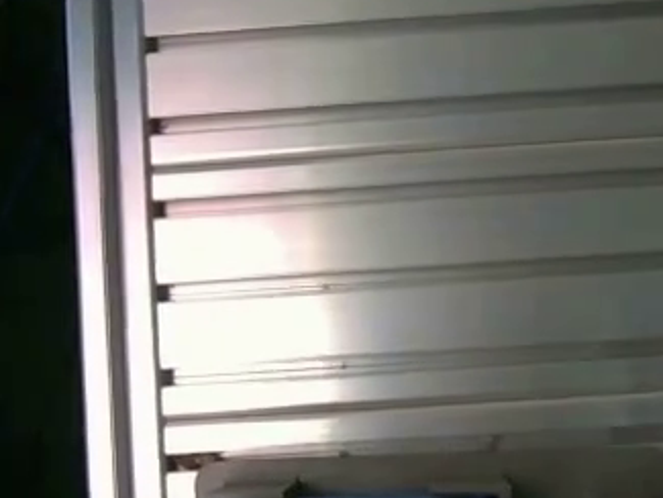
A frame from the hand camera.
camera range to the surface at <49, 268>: 127.9 cm
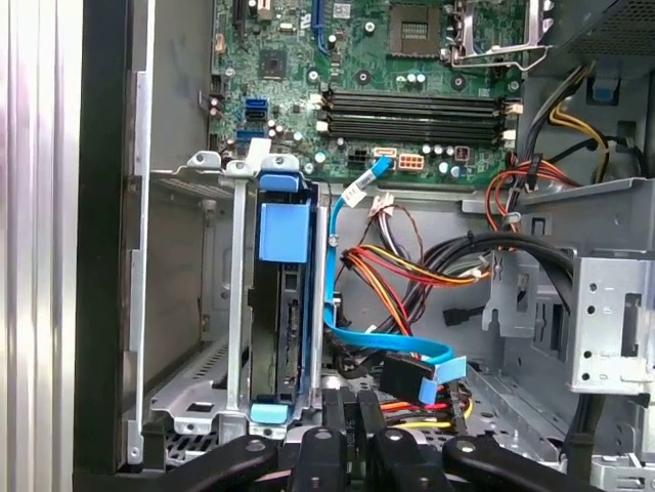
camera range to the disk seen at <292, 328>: 19.1 cm
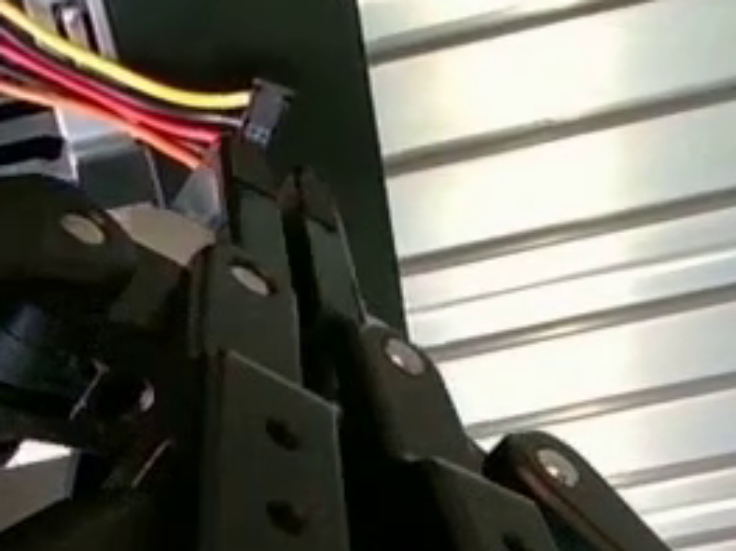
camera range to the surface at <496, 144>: 37.9 cm
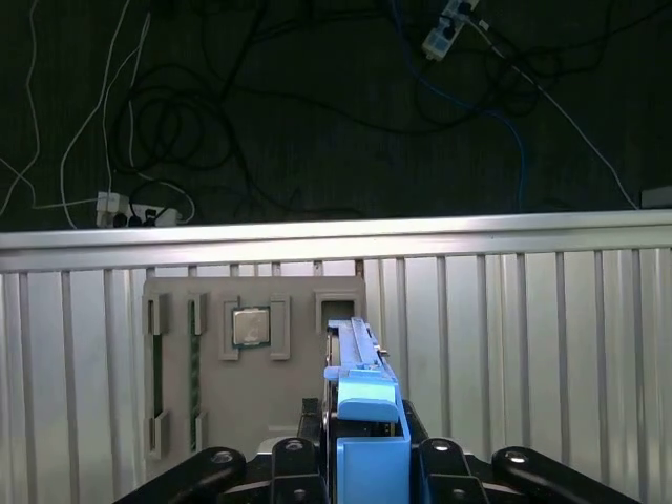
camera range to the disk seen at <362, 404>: 12.3 cm
